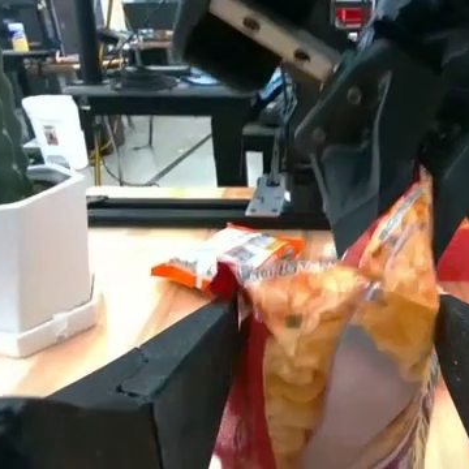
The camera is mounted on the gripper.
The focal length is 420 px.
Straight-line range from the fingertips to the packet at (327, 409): 0.9 inches.
